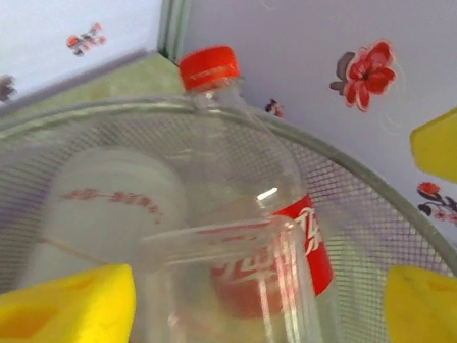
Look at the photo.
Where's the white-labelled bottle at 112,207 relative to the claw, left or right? left
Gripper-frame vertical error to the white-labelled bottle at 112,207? down by 1.5 inches
